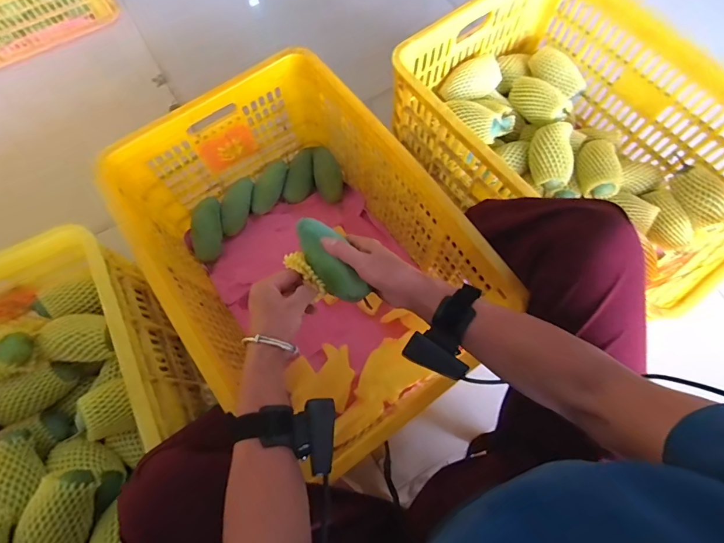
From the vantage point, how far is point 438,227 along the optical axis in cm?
64.2

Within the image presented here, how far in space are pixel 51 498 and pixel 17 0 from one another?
1.164m

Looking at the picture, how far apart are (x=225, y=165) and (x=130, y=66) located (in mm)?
724

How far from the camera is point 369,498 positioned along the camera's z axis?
0.486 meters

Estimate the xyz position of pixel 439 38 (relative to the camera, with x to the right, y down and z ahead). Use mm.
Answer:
(142, -426, 722)

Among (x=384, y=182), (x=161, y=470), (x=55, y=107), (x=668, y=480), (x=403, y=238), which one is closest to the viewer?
(x=668, y=480)

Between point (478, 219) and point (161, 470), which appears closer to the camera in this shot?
point (161, 470)

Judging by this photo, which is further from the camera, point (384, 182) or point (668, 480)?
point (384, 182)

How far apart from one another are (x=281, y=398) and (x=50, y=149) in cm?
134.0

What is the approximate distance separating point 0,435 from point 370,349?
61.4 cm

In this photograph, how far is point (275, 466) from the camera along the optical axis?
0.337 m

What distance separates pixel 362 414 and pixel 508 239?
381 mm

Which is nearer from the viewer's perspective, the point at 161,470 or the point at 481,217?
the point at 161,470

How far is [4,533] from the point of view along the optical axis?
0.494 m

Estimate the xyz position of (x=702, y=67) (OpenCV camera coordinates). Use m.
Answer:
(0.559, -0.335, 0.644)

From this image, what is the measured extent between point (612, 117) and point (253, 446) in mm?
915

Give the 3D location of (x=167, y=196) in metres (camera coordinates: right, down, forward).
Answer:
(-0.386, -0.149, 0.787)

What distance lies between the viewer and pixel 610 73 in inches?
30.72

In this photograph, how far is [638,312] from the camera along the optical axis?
1.381ft

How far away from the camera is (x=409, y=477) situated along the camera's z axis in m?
0.746

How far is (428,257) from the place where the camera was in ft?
2.439

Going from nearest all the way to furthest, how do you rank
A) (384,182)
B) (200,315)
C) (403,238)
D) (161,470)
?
(161,470) → (200,315) → (384,182) → (403,238)

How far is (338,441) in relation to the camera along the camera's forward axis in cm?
65.9
